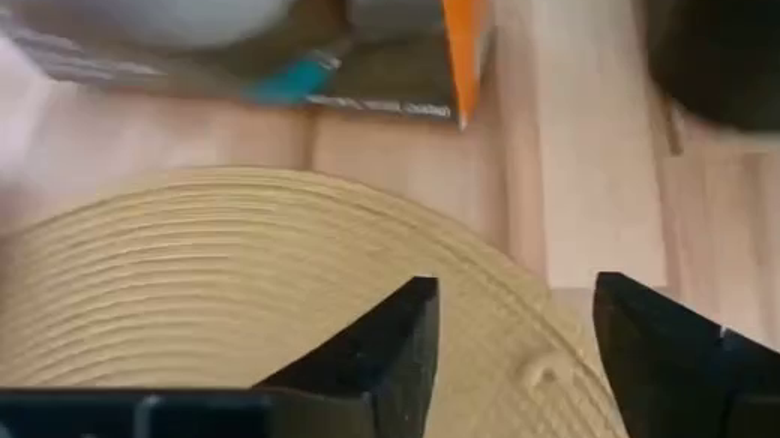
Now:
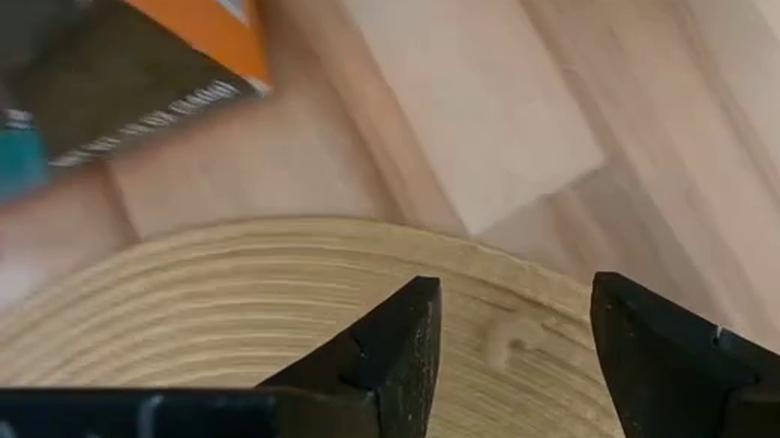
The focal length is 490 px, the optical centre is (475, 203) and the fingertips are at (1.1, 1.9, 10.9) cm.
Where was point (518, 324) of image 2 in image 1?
[556, 361]
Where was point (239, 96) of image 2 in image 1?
[445, 120]
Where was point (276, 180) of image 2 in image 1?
[432, 183]
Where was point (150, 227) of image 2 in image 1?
[325, 165]
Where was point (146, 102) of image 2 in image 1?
[396, 91]
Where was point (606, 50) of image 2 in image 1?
[698, 216]
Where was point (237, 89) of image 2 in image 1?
[450, 116]
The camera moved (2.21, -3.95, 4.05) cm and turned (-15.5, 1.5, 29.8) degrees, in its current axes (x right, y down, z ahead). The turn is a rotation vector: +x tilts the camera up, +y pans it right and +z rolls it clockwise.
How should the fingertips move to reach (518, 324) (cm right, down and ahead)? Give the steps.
Same point in image 1: (556, 361)
Lens distortion: small
Without the rotation = (556, 361) rotated by (15.5, -1.5, -29.8) degrees = (573, 174)
Disparity in y = 174 - 324 = -150 px
Pixels from centre = 174 - 203 = -29 px
Depth = (focal length * move down - pixels from centre * move ahead) / disparity = (490 * (-3.95) - (-29) * 4.05) / (-150) = (-1935.5 - (-117.45)) / (-150) = -1818.05 / (-150) = 12.1 cm
Right of the camera = (x - centre x) * depth / focal length = (518 - 475) * 12.1 / 490 = 1.1 cm
Down from the camera = (y - centre y) * depth / focal length = (324 - 203) * 12.1 / 490 = 3.0 cm
Offset = (right, down, depth) - fingertips = (1.1, 3.0, 12.1) - (1.1, 1.9, 10.9) = (0.0, 1.1, 1.2) cm
Between the fingers? maybe
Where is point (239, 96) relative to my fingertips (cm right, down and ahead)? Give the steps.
Same point in image 1: (445, 120)
Lens distortion: small
Without the rotation = (445, 120) rotated by (15.5, -1.5, -29.8) degrees = (353, 12)
Disparity in x = 353 - 239 = 114 px
Pixels from centre = 353 - 475 = -122 px
Depth = (focal length * move right - pixels from centre * move ahead) / disparity = (490 * 2.21 - (-122) * 4.05) / 114 = (1082.9 - (-494.1)) / 114 = 1577 / 114 = 13.8 cm
Right of the camera = (x - centre x) * depth / focal length = (239 - 475) * 13.8 / 490 = -6.6 cm
Down from the camera = (y - centre y) * depth / focal length = (96 - 203) * 13.8 / 490 = -3.0 cm
Offset = (right, down, depth) - fingertips = (-6.6, -3.0, 13.8) - (1.1, 1.9, 10.9) = (-7.7, -4.9, 2.9) cm
Between the fingers? no
